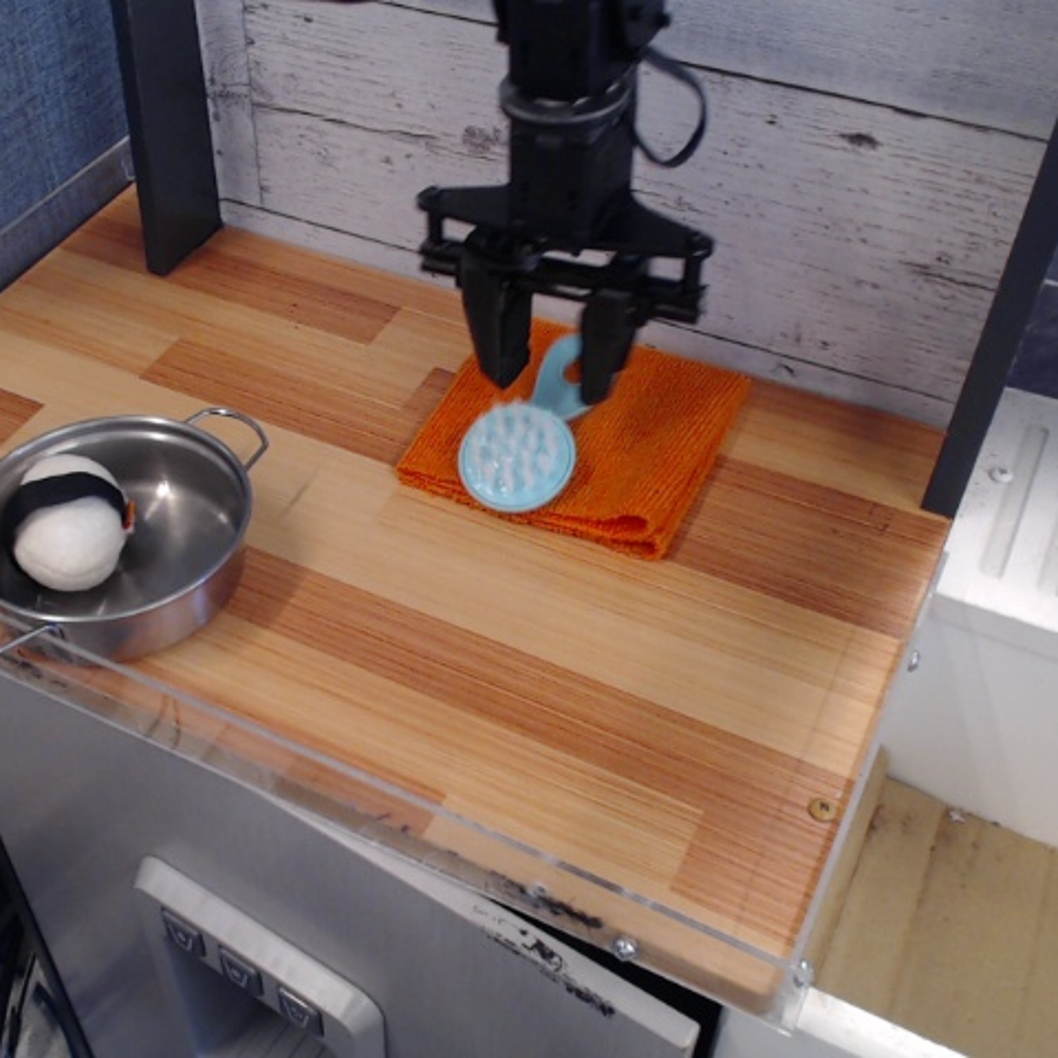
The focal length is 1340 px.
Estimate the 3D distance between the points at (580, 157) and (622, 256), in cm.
4.3
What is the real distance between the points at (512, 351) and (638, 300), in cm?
5.9
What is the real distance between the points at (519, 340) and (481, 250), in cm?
4.6
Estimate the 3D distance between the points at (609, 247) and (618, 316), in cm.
2.3
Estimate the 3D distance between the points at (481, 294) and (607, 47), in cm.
9.5
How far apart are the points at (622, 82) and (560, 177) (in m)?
0.034
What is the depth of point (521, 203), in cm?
43.9
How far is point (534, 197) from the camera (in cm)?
43.5
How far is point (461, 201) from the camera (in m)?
0.461
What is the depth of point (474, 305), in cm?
47.1
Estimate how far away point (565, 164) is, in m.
0.422
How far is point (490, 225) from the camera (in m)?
0.452
